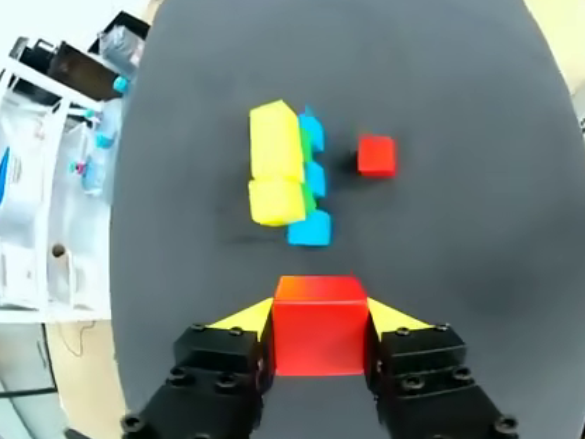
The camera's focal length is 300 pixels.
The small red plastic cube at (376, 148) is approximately 3.3 centimetres in width.
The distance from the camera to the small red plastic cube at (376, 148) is 26.1 centimetres.
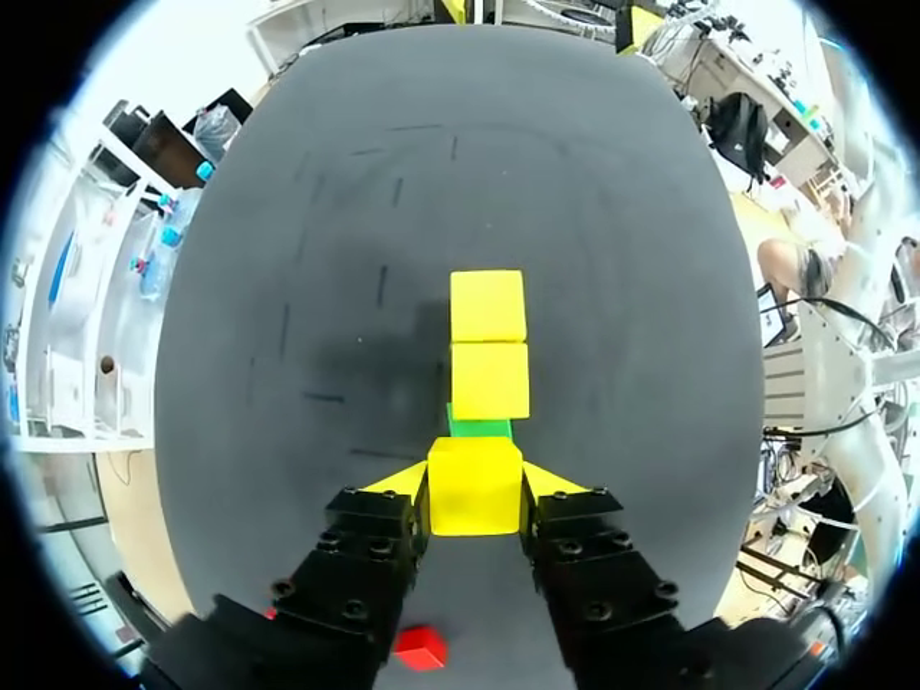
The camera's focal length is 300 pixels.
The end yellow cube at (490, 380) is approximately 3.0 centimetres in width.
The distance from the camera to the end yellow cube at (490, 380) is 11.8 centimetres.
